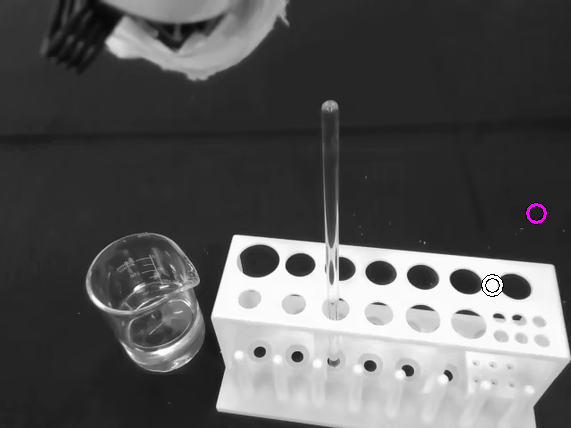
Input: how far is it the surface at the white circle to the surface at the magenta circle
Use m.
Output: 0.184 m.
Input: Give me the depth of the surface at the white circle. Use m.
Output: 0.369 m.
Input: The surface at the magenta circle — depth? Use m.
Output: 0.517 m.
